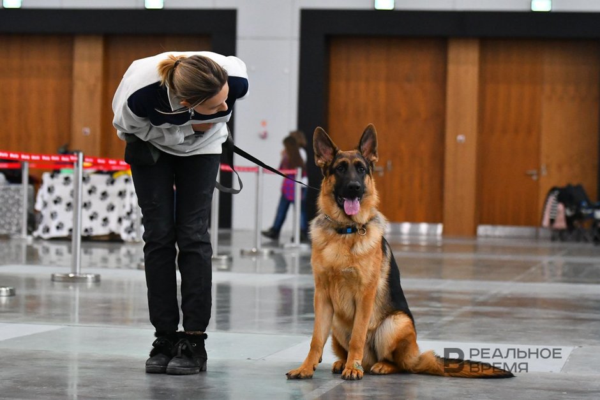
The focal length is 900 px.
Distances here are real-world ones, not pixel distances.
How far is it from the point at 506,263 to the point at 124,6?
12.5 m

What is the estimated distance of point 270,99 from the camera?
67.2 feet

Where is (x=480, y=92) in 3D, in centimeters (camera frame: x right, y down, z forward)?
(409, -245, 2033)

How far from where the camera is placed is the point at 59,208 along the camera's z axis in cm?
1434

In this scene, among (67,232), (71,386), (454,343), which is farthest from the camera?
(67,232)

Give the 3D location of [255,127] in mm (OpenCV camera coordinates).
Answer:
(-1012, -1645, 20453)

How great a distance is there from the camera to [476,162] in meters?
20.2

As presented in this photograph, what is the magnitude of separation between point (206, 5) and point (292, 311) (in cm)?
1517

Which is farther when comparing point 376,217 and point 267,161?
point 267,161

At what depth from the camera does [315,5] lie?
67.1 feet

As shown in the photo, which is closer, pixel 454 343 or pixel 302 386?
pixel 302 386

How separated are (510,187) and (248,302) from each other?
562 inches

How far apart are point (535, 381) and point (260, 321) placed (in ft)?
7.77

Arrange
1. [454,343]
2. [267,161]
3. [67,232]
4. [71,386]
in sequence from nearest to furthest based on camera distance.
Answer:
1. [71,386]
2. [454,343]
3. [67,232]
4. [267,161]

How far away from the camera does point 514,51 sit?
20.2 meters

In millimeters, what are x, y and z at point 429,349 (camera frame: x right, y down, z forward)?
(718, 826, 4957)

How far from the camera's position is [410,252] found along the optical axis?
13.9 m

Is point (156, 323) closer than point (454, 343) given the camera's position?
Yes

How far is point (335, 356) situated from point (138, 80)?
1692 millimetres

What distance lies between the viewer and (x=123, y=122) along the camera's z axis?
165 inches

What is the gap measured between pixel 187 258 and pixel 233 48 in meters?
16.5

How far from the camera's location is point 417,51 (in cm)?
2045

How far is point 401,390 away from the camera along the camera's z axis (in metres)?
3.91
